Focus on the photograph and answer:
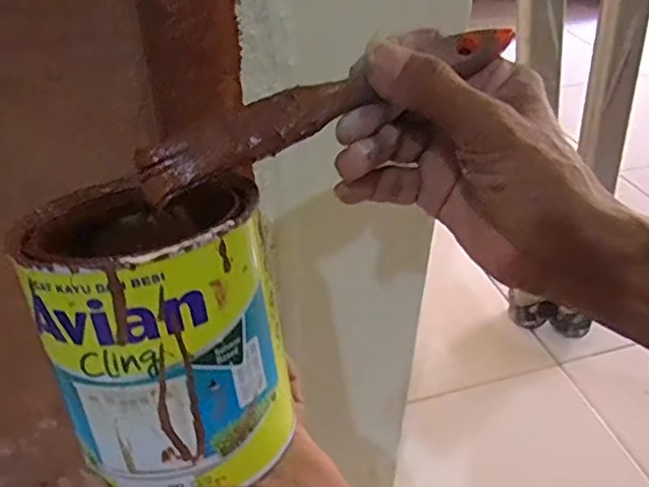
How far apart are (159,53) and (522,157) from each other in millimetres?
191

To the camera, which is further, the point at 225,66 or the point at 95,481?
the point at 225,66

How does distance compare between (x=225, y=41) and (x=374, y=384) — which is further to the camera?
(x=374, y=384)

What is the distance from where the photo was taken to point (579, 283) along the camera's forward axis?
266mm

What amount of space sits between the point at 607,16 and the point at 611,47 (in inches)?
1.31

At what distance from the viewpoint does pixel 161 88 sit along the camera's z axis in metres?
0.329

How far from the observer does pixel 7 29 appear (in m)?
0.382

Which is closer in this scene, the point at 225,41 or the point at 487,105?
the point at 487,105

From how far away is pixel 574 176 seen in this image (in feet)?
0.816

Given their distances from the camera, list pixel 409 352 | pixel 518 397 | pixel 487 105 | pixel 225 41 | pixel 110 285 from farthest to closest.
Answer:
1. pixel 518 397
2. pixel 409 352
3. pixel 225 41
4. pixel 487 105
5. pixel 110 285

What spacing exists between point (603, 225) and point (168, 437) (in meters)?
0.196

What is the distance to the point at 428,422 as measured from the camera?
0.741m

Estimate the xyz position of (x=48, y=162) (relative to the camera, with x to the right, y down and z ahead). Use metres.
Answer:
(-0.194, -0.057, 0.431)

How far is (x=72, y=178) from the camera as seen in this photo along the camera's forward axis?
1.442 ft

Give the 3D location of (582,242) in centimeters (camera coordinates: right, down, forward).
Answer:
(10.5, -0.1, 25.0)

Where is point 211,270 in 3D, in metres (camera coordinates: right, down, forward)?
(-0.043, 0.010, 0.234)

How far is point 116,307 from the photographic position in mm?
222

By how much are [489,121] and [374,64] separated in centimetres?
5.3

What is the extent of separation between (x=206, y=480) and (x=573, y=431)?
59.4 centimetres

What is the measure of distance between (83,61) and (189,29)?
0.120 m

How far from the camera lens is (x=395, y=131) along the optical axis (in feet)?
0.919

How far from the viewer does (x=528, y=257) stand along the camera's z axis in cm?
26.2

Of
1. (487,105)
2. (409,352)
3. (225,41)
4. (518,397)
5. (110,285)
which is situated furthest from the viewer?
(518,397)
